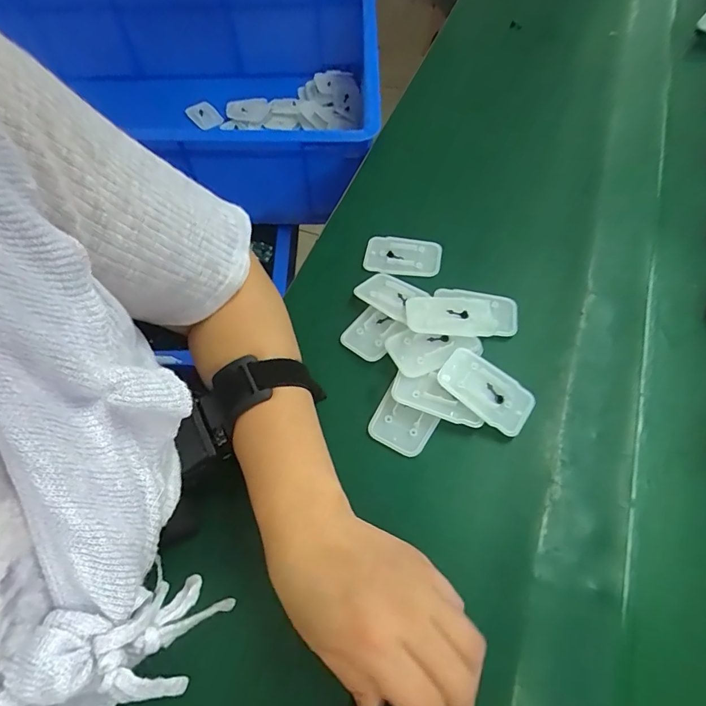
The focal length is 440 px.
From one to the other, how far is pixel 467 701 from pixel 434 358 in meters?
0.21

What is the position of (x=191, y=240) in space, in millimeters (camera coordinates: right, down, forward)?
(-94, -66, 257)

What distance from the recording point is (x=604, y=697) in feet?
0.83

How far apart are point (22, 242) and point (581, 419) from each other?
339 millimetres

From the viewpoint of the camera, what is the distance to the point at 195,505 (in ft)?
1.00

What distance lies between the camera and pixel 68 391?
16.6 cm

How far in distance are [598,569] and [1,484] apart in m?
0.31

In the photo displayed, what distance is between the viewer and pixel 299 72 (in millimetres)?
733

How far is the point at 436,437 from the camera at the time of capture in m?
0.32

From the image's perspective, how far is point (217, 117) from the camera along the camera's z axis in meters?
0.71

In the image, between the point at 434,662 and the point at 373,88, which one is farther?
the point at 373,88

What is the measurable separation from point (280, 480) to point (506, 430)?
0.16 m

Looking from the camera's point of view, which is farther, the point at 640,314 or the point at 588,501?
the point at 640,314

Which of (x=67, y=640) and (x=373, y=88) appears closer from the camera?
(x=67, y=640)

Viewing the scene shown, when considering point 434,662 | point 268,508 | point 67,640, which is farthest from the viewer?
point 268,508

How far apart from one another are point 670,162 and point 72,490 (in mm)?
567

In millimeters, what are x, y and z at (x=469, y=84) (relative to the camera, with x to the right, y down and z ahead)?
(180, -415, 688)

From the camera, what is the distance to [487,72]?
26.44 inches

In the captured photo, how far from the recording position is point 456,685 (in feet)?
0.69

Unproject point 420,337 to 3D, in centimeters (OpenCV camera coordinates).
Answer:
(5.3, -1.2, 35.2)

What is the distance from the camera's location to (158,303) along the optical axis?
0.26 meters

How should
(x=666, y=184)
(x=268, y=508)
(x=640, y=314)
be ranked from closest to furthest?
(x=268, y=508) < (x=640, y=314) < (x=666, y=184)

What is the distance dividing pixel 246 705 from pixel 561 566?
0.23m
